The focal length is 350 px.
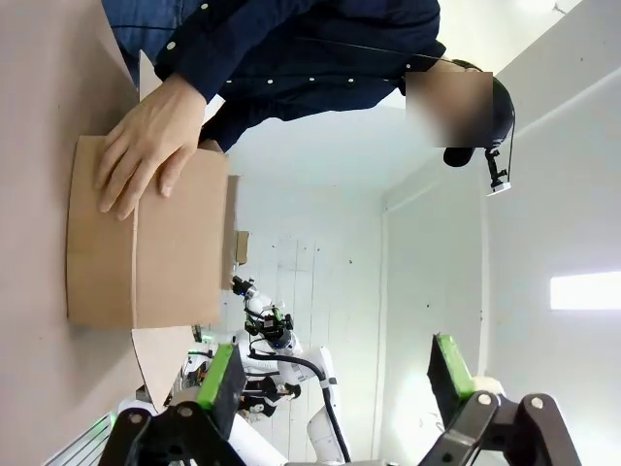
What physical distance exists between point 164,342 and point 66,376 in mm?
195

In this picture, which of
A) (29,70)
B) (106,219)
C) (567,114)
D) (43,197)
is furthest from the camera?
(567,114)

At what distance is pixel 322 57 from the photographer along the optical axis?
0.658 metres

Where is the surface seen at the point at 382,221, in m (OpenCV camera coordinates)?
(0.732, -0.167, 3.518)

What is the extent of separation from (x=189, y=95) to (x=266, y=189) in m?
2.959

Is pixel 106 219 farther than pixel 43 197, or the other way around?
pixel 106 219

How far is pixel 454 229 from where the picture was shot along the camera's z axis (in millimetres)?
2409

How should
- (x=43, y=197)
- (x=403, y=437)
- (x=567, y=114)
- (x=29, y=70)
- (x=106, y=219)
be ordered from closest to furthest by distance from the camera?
(x=29, y=70), (x=43, y=197), (x=106, y=219), (x=567, y=114), (x=403, y=437)

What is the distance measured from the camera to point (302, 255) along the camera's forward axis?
333.0cm

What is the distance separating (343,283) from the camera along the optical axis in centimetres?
337.8

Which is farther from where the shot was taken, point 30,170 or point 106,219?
point 106,219

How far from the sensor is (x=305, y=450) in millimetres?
3199

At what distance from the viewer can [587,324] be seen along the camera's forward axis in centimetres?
122.4

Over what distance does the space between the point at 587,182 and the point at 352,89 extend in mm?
1309

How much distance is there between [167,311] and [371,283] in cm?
310.6

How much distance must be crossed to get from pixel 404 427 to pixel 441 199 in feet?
6.624

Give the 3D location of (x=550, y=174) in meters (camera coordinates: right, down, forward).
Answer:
(1.253, -0.334, 1.523)

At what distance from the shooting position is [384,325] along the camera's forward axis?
3421 millimetres

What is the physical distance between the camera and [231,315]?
2961 mm

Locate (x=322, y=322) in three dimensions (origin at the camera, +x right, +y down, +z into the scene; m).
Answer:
(0.116, 0.805, 3.296)

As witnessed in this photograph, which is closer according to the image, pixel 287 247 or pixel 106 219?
pixel 106 219

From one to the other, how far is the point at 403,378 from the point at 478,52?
2864mm

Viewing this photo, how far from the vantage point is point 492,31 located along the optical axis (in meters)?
2.108
